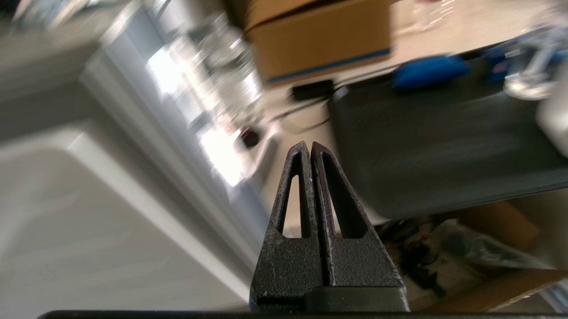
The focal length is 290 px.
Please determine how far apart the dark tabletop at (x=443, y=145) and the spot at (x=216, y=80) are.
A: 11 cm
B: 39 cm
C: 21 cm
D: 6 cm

B

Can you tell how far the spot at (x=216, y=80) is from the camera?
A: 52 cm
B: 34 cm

A

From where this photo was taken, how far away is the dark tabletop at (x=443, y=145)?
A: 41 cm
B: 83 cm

A

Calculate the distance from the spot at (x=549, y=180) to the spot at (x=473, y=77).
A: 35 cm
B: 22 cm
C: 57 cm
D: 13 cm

B

